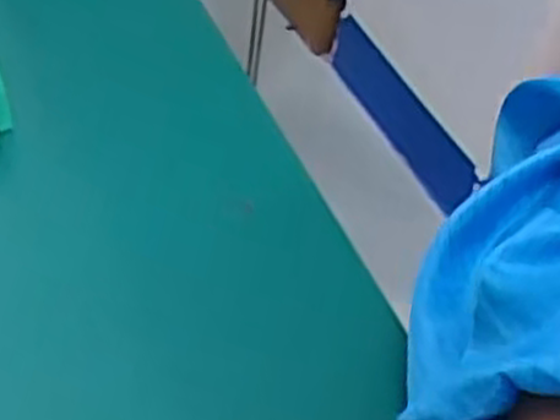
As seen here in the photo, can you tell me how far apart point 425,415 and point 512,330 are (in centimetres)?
4.1

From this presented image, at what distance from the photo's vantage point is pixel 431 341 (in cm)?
38.4

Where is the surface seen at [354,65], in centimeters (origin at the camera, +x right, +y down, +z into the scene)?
(11.9, -23.4, 155.8)

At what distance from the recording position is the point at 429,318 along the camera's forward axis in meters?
0.39

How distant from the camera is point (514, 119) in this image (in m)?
0.44

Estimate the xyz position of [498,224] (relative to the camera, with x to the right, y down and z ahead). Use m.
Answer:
(0.085, 0.006, 0.389)

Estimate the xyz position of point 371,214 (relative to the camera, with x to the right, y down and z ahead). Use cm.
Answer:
(14.8, 0.7, 158.9)

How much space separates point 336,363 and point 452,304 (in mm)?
276

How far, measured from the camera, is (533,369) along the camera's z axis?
0.934 feet

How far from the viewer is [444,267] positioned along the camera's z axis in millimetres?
388

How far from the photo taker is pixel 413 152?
4.693 ft

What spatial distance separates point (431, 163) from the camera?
55.26 inches

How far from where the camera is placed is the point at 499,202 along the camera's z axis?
0.39 meters

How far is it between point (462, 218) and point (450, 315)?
0.126ft

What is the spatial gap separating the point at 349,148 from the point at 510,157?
1.17m

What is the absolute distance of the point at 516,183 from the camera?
15.17 inches
